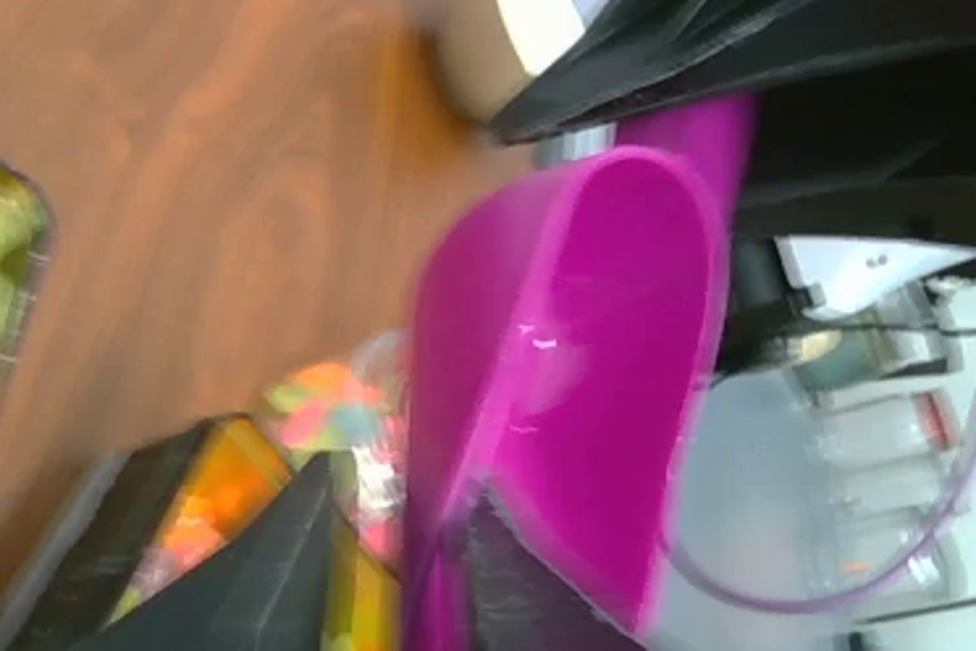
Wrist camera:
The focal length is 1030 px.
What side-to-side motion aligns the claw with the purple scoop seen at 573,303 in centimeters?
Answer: right: 3.1
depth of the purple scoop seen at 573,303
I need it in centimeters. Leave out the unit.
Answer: 19.2
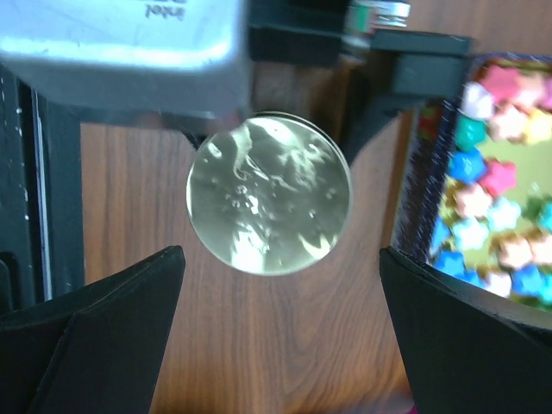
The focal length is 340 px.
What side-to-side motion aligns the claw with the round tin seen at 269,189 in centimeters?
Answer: left: 0.5
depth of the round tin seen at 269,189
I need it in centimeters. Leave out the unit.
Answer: 16.7
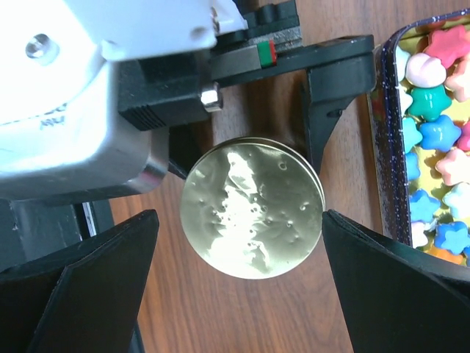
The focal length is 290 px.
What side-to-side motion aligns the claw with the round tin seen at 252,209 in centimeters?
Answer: right: 0.8
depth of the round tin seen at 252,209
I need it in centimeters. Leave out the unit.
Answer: 16.1
